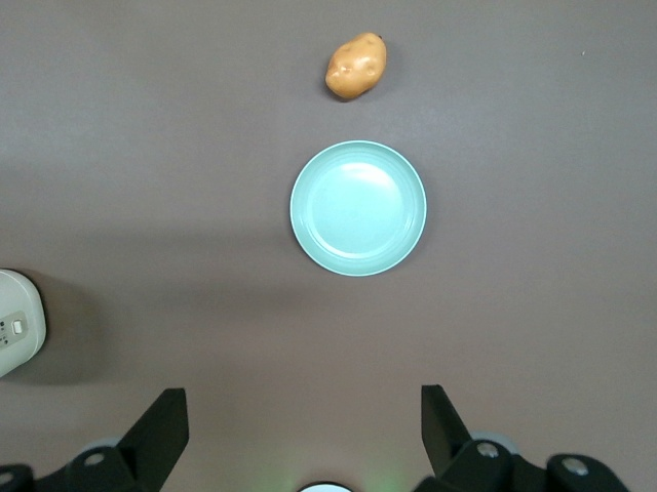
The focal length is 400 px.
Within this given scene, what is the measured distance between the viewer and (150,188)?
1.966ft

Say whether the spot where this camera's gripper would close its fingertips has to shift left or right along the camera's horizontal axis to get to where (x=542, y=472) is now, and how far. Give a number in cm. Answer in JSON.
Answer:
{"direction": "right", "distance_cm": 6.0}

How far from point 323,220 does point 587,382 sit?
0.499 m

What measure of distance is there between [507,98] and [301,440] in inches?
24.68

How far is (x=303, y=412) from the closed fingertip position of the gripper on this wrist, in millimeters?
548

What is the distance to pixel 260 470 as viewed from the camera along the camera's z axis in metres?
0.675

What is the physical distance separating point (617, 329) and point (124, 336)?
787 millimetres

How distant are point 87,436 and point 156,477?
717 millimetres

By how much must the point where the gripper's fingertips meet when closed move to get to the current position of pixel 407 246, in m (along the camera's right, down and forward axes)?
(0.119, -0.054, 0.430)

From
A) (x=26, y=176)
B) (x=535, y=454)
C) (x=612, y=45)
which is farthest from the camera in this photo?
(x=535, y=454)

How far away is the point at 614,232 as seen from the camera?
591 mm

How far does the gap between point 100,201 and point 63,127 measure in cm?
12.0

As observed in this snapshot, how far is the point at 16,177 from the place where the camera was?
0.602m

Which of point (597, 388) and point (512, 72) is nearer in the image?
point (512, 72)

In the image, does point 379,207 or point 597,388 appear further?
point 597,388

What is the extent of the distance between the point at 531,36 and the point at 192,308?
643mm

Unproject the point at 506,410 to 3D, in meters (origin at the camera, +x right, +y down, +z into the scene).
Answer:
(0.284, 0.269, 0.644)

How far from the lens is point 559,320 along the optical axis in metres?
0.616

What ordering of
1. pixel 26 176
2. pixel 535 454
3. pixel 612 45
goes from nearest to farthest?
pixel 612 45 < pixel 26 176 < pixel 535 454

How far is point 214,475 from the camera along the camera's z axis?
67.9 centimetres

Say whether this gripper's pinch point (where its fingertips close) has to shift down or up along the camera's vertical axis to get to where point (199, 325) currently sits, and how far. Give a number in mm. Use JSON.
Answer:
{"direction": "down", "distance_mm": 73}

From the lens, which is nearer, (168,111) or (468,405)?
(168,111)

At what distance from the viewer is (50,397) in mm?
663

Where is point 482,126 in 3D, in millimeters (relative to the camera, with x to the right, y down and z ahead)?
(217, -175, 571)

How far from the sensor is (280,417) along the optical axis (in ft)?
2.156

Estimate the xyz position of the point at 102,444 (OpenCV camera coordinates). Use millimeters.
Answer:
(-398, 341, 674)

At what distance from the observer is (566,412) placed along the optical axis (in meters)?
0.642
